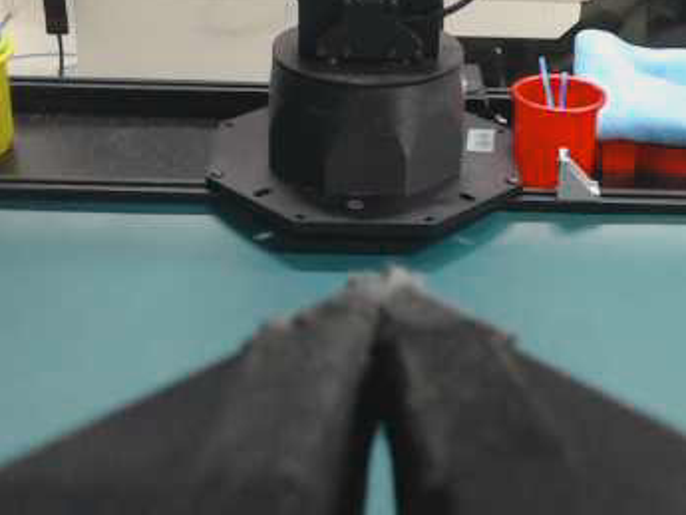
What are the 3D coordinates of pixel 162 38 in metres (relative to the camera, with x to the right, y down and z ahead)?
(-0.179, -0.217, 1.256)

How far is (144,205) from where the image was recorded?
83.1cm

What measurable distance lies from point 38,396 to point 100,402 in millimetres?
32

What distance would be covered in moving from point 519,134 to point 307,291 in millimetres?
205

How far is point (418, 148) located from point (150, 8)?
0.562m

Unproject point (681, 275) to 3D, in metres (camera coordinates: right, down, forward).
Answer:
(0.204, 0.011, 0.763)

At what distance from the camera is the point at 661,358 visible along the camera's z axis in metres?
0.687

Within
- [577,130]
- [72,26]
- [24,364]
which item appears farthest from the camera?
[72,26]

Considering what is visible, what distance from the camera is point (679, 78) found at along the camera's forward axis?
38.20 inches

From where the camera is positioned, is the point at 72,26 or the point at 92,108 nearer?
the point at 92,108

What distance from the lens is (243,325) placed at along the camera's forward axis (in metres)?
0.709

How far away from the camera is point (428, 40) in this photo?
0.736 m

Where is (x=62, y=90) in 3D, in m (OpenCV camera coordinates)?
(-0.213, -0.127, 0.964)

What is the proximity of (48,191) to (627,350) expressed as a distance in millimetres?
389

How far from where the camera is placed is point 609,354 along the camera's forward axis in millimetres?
691

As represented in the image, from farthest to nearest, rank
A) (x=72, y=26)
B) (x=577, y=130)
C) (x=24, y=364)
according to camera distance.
1. (x=72, y=26)
2. (x=577, y=130)
3. (x=24, y=364)

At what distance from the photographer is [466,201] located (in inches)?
31.47

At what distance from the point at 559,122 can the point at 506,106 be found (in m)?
0.146

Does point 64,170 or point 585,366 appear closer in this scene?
point 585,366

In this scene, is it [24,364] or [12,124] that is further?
[12,124]

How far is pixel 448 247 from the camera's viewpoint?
0.788m

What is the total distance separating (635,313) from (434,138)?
15.9cm

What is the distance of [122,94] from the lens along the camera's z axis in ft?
3.166
